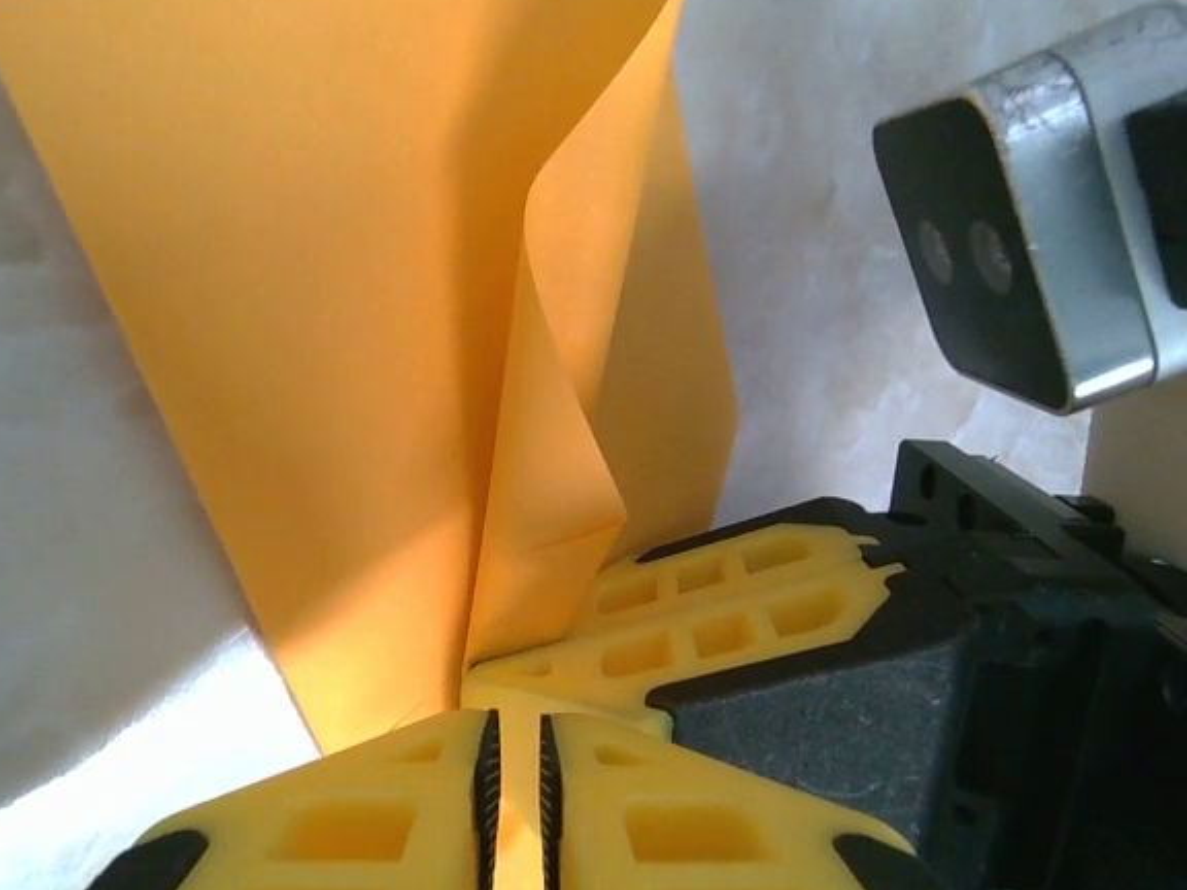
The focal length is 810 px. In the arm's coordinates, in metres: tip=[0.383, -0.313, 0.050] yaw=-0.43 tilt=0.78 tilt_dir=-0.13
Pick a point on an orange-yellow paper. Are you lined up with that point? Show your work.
Orange-yellow paper: pixel (369, 184)
Spot straight below the gripper: (366, 653)
Offset right in the image ~ 0.003 m
Offset up in the image ~ 0.064 m
Image right, in the arm's axes = (cos(yaw), sin(yaw)) = (cos(-0.43), sin(-0.43)) = (0.909, -0.417)
Image up, in the arm's axes = (-sin(yaw), cos(yaw)) = (0.417, 0.909)
Move = offset right * image right + offset up * image up = 0.003 * (0.909, -0.417) + 0.064 * (0.417, 0.909) = (0.029, 0.057) m
Goal = tip + move = (0.383, -0.313) + (0.029, 0.057) = (0.412, -0.256) m
Distance to move = sqrt(0.029**2 + 0.057**2) = 0.064 m
Lined up (within 0.02 m)? 0.064 >= 0.02, so no
